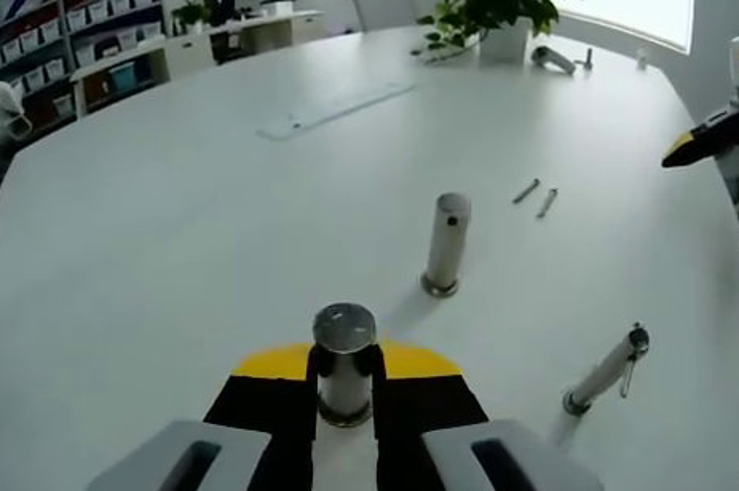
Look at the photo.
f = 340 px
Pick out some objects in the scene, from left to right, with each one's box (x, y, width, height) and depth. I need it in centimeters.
white storage bin: [89, 0, 20, 24]; 321.9 cm
white storage bin: [118, 29, 21, 22]; 367.9 cm
green potted plant: [172, 0, 39, 33]; 258.9 cm

